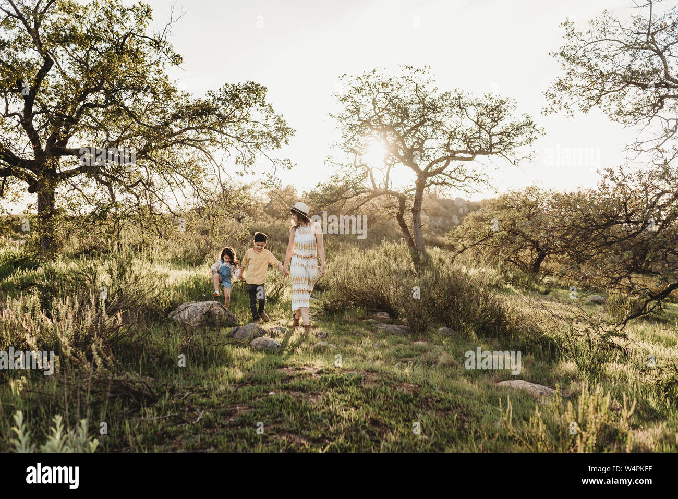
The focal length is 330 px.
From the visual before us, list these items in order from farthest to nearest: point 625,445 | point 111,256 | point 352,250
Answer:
1. point 352,250
2. point 111,256
3. point 625,445

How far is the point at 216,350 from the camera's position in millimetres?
4445

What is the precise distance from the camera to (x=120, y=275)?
700 cm

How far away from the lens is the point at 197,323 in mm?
6016

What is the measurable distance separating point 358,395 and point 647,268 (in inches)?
215

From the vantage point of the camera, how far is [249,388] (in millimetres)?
3436

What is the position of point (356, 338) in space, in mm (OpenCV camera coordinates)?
(349, 1720, 6312)

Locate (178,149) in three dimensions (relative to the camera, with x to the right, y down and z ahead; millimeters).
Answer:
(-5351, -3330, 10820)

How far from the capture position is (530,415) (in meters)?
3.01

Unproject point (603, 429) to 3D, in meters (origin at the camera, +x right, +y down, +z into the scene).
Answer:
(2.25, 1.53, 2.77)

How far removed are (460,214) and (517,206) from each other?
3589 centimetres

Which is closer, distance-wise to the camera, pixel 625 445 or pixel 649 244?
pixel 625 445

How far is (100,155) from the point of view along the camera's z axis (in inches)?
356

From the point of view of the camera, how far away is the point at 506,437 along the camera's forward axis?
266 cm

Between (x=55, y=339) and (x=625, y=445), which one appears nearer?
(x=625, y=445)

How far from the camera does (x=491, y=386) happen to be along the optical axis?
404 centimetres

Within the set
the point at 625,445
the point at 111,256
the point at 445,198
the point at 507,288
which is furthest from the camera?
the point at 445,198

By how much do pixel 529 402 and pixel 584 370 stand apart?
173cm

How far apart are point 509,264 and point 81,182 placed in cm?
1878

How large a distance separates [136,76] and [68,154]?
12.9 ft

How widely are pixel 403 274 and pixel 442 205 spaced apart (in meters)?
46.0

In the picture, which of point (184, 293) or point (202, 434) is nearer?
point (202, 434)

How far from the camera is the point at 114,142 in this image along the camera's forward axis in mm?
9078
